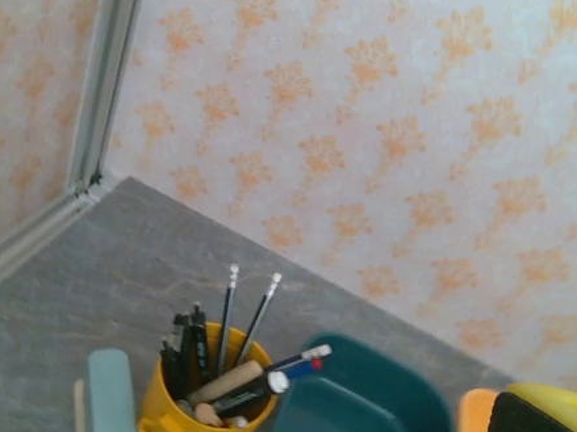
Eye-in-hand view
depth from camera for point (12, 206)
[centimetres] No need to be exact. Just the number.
60
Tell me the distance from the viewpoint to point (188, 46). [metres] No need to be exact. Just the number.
0.61
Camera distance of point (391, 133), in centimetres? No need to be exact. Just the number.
60
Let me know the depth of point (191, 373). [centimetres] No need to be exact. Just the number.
39
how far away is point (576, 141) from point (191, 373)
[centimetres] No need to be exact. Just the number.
45
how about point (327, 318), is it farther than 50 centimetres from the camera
yes
